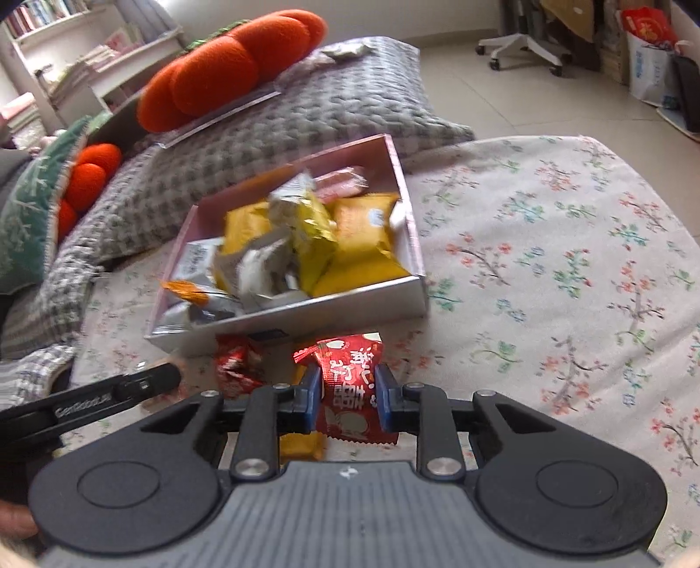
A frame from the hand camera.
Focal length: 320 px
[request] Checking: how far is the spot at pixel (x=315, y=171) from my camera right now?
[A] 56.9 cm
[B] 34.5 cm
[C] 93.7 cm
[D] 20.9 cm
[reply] [B] 34.5 cm
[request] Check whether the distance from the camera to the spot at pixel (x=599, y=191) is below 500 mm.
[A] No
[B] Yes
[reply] [B] Yes
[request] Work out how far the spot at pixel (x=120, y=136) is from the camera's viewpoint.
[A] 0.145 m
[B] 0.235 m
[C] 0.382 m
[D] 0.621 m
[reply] [D] 0.621 m
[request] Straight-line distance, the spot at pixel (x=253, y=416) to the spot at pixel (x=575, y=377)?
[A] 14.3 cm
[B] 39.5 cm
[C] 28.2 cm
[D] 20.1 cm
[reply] [D] 20.1 cm
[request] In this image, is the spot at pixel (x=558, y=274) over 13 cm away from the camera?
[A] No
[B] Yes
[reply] [B] Yes
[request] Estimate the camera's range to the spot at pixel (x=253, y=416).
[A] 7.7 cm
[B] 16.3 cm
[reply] [A] 7.7 cm
